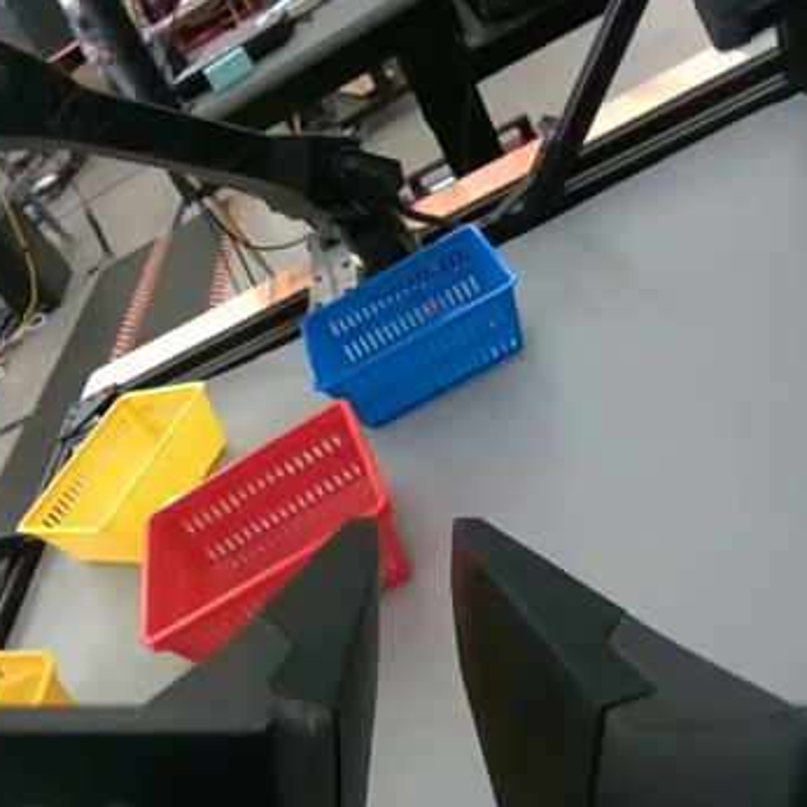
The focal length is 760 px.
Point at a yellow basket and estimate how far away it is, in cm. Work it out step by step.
Position in the image: (99, 479)
Edges: (70, 554), (199, 383)
Size in the image = sqrt((199 - 70)^2 + (554 - 383)^2) = 214 px
Actual size ≈ 17.6 cm
Depth = focal length * actual size / size in the image = 760 * 17.6 / 214 = 62.5 cm
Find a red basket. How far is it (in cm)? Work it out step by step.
Position in the image: (239, 530)
Edges: (143, 577), (383, 486)
Size in the image = sqrt((383 - 143)^2 + (577 - 486)^2) = 257 px
Actual size ≈ 16.3 cm
Depth = focal length * actual size / size in the image = 760 * 16.3 / 257 = 48.2 cm
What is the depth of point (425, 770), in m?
0.361
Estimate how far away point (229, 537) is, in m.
0.530
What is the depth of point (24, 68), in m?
0.451
